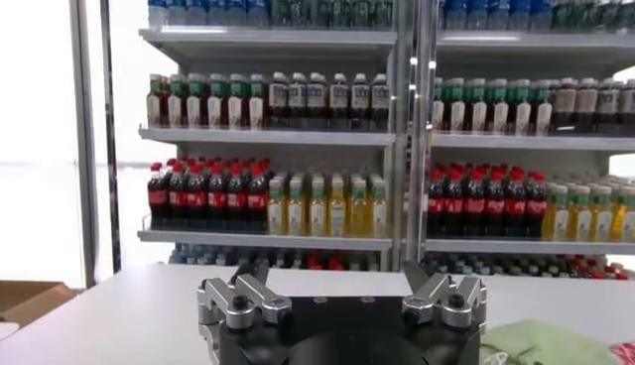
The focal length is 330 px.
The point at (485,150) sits 1.40 m from the camera.
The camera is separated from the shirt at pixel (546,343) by 0.37 m.
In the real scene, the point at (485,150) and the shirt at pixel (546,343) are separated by 1.17 m, point to point.
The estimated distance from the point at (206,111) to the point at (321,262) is 0.68 m.
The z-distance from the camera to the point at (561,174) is 1.42 m.
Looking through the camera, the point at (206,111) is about 1.16 m away.
